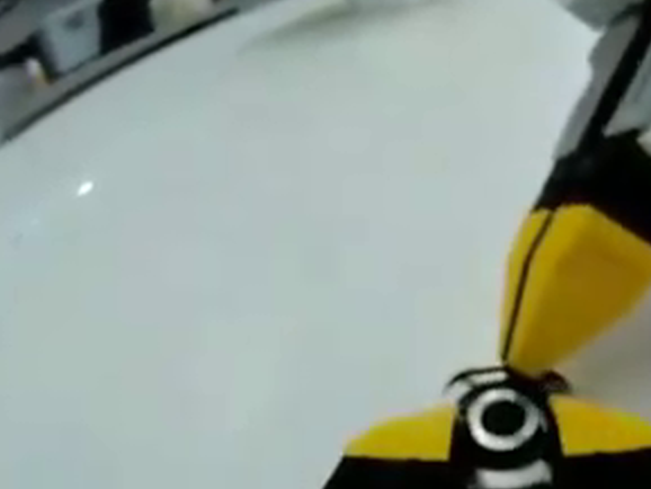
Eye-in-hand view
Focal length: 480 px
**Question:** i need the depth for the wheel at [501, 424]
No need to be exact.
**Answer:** I'd estimate 5 inches.

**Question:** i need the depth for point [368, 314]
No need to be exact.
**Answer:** I'd estimate 8 inches.

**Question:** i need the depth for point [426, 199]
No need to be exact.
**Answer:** I'd estimate 10 inches.

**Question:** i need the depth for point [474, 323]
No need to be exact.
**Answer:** I'd estimate 7 inches.

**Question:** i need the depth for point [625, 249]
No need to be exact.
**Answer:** I'd estimate 4 inches.

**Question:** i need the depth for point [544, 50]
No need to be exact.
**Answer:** I'd estimate 15 inches.

